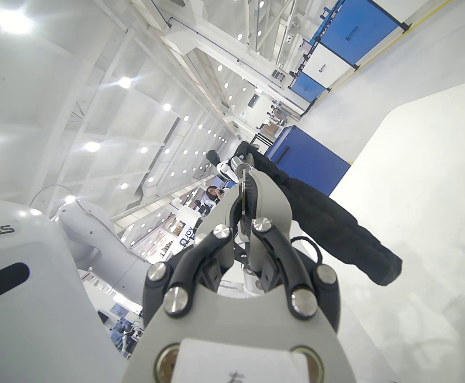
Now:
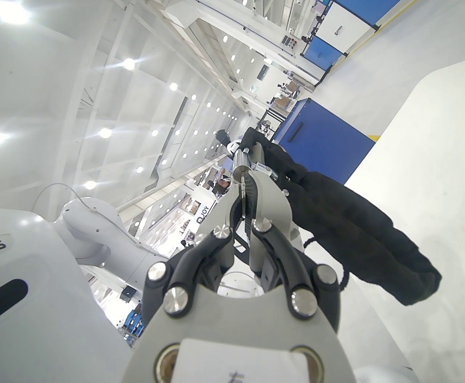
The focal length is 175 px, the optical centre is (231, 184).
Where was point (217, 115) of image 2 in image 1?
[207, 137]
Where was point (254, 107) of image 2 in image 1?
[244, 131]
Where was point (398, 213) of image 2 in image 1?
[372, 225]
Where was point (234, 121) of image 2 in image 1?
[224, 143]
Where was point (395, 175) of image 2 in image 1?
[368, 192]
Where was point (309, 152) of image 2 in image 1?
[294, 173]
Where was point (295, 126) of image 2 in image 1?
[282, 149]
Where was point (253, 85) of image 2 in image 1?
[244, 111]
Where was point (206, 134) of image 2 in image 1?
[196, 154]
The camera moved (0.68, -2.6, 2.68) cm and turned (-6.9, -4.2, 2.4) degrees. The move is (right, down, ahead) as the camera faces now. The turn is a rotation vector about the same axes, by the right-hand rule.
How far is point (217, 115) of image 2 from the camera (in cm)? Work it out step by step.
In image 1: (207, 137)
Lens distortion: small
Corrected for the turn = (207, 137) rotated by (6.9, 4.2, -2.4) degrees = (217, 115)
Disparity in x = 217 − 217 = 0 px, too small to triangulate
Depth by eye ≈ 605.6 cm
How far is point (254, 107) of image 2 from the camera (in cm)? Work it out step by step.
In image 1: (244, 131)
Lens distortion: small
Corrected for the turn = (244, 131) rotated by (6.9, 4.2, -2.4) degrees = (255, 106)
Disparity in x = 255 − 254 = 1 px, too small to triangulate
Depth by eye ≈ 597.9 cm
